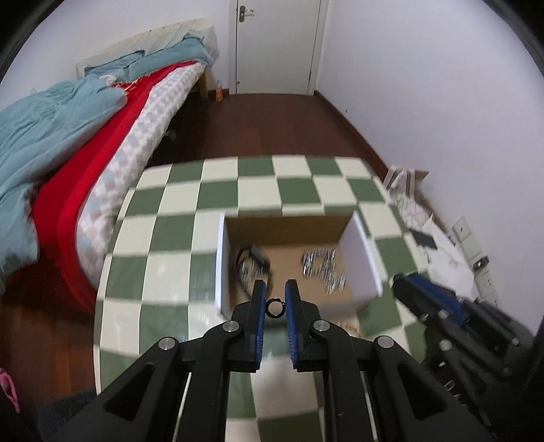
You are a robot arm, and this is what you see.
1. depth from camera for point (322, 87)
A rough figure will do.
About 1.81 m
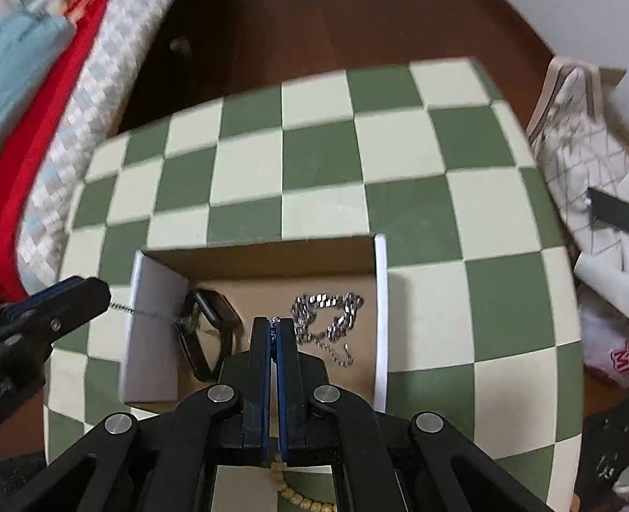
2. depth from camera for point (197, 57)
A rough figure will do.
About 1.15 m
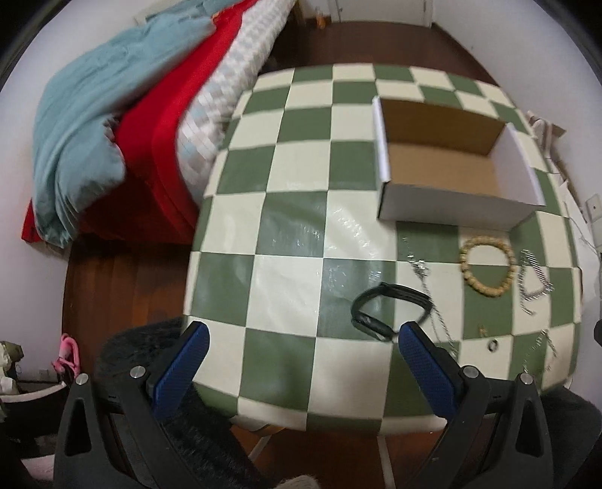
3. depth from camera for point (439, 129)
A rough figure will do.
About 0.22 m
